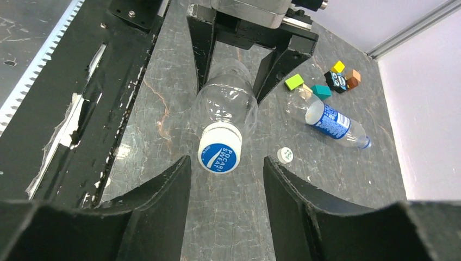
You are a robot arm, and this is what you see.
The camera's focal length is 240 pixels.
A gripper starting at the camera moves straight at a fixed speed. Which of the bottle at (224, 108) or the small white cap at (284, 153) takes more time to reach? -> the small white cap
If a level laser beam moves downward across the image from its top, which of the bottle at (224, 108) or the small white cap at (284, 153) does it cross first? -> the bottle
